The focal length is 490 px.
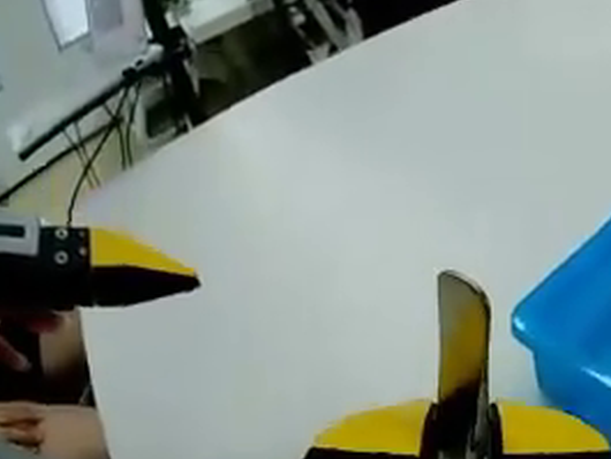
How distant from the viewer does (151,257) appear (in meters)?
0.192

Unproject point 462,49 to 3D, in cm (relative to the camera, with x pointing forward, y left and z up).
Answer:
(56.8, -19.4, 23.0)

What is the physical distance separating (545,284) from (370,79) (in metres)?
0.463

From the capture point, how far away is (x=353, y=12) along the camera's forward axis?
2.275 metres

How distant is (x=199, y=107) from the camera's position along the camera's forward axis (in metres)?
0.877

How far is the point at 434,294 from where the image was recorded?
272mm

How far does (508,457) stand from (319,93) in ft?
1.885

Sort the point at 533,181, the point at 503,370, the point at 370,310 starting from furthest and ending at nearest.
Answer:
the point at 533,181
the point at 370,310
the point at 503,370

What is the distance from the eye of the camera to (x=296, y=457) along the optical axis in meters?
0.223

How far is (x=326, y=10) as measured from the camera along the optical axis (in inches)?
82.49

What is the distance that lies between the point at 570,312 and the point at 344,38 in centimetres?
226.3

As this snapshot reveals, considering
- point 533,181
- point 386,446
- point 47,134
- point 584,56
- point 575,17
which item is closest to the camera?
point 386,446

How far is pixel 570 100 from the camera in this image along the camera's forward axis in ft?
1.235

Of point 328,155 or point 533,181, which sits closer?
point 533,181

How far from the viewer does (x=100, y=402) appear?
0.306 metres

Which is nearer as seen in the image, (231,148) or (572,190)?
(572,190)

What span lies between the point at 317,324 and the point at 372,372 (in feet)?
0.178

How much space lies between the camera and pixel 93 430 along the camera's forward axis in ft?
1.664

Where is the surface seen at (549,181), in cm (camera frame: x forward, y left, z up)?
(30.6, -16.8, 3.2)

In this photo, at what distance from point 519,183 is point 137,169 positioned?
50.3 centimetres

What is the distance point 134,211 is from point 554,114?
44.5 cm

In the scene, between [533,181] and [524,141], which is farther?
[524,141]

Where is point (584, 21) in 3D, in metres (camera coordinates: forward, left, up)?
(0.519, -0.356, 0.273)
